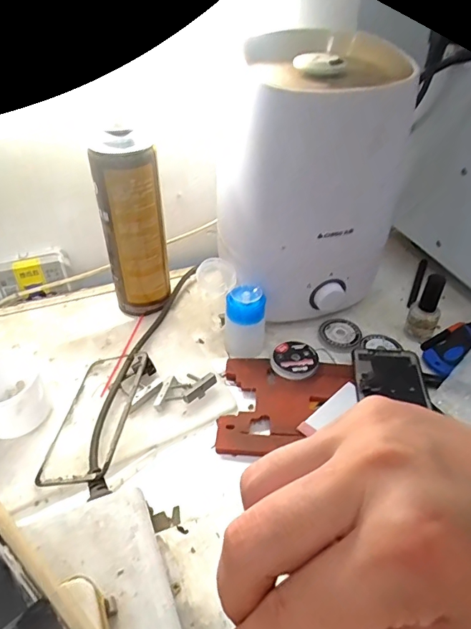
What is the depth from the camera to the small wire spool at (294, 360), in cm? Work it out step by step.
Edge pixels: (270, 361), (319, 361)
Physical span parallel to the image plane ≈ 5.1 cm
Apparent span = 319 - 270 = 49 px
Focal length ≈ 460 px
Depth = focal length × physical span / apparent span = 460 × 5.1 / 49 = 47.9 cm
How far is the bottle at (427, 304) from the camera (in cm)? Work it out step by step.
Edge pixels: (437, 273), (415, 341)
Physical span parallel to the image plane ≈ 7.7 cm
Apparent span = √((437 - 415)² + (341 - 273)²) = 71 px
Depth = focal length × physical span / apparent span = 460 × 7.7 / 71 = 49.9 cm
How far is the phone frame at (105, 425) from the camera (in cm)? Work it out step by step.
Edge pixels: (146, 351), (92, 498)
Physical span parallel to the image plane ≈ 14.4 cm
Apparent span = √((146 - 92)² + (498 - 351)²) = 157 px
Depth = focal length × physical span / apparent span = 460 × 14.4 / 157 = 42.2 cm
